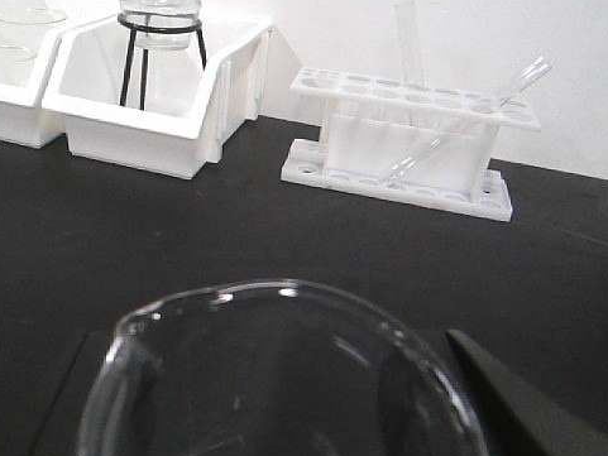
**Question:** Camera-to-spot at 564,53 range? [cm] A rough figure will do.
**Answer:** 67 centimeters.

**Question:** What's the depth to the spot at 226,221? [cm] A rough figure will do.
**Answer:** 53 centimeters.

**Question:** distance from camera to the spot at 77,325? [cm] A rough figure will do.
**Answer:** 40 centimeters.

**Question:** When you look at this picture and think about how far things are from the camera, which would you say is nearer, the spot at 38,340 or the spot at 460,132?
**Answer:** The spot at 38,340.

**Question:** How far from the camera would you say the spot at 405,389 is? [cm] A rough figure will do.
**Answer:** 11 centimeters.

